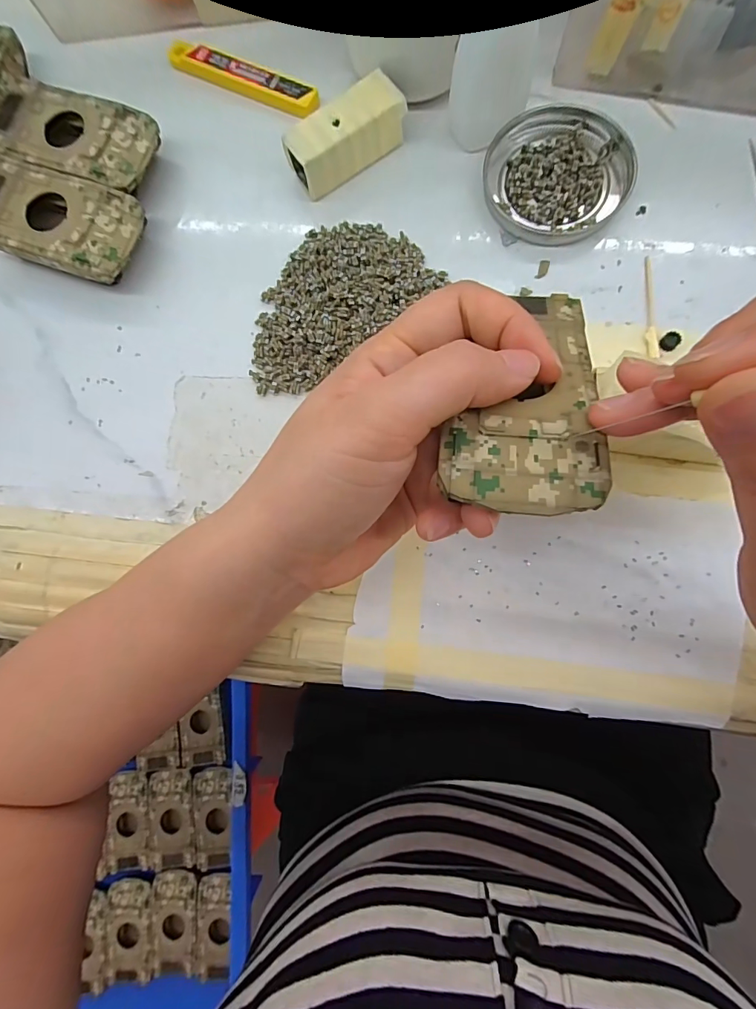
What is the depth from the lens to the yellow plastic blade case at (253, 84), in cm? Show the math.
Edge pixels: (169, 48), (317, 107)
Actual size across the view ≈ 9.7 cm
Size in the image = √((317 − 169)² + (107 − 48)²) = 159 px
Focal length ≈ 430 px
Distance = focal length × actual size ÷ size in the image = 430 × 9.7 ÷ 159 = 26.2 cm
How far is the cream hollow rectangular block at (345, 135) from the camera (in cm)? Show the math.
Edge pixels: (293, 171), (404, 97)
Actual size across the view ≈ 7.5 cm
Size in the image = √((404 − 293)² + (171 − 97)²) = 133 px
Distance = focal length × actual size ÷ size in the image = 430 × 7.5 ÷ 133 = 24.2 cm
